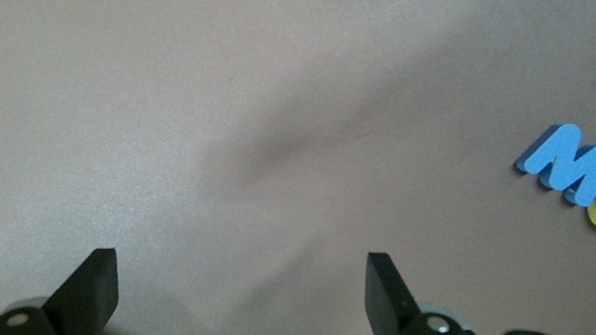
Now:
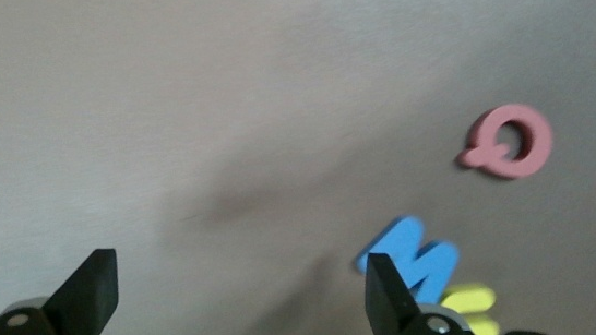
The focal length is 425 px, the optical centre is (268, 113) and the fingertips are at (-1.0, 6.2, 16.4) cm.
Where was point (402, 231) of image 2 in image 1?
[562, 136]
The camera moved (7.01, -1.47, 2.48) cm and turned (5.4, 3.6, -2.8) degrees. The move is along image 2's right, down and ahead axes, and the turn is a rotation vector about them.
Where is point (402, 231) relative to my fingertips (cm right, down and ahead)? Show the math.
Same point in image 1: (562, 136)
Lens distortion: small
Corrected for the turn = (562, 136) rotated by (-5.4, -3.6, 2.8) degrees = (525, 188)
Disparity in x = 525 - 402 = 123 px
Pixels from centre = 525 - 268 = 257 px
Depth = (focal length × move right - pixels from centre × move ahead) / disparity = (425 × 7.01 - 257 × 2.48) / 123 = (2979.25 - 637.36) / 123 = 2341.89 / 123 = 19.0 cm
Right of the camera = (x - centre x) × depth / focal length = (402 - 268) × 19.0 / 425 = 6.0 cm
Down from the camera = (y - centre y) × depth / focal length = (231 - 113) × 19.0 / 425 = 5.3 cm
From the fingertips = (right, down, depth) - fingertips = (6.0, 5.3, 19.0) - (-1.0, 6.2, 16.4) = (7.0, -0.9, 2.6) cm
Would the fingertips close on that exact spot? no
